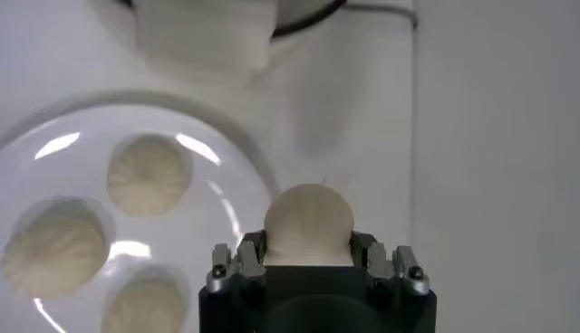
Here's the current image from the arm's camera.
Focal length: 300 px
A string stretched from pixel (91, 305) to pixel (263, 290) would measure thirty centimetres.
Pixel (257, 124) appears at a camera distance of forty-one centimetres.
Pixel (216, 314) has a depth from the camera of thirteen centimetres.
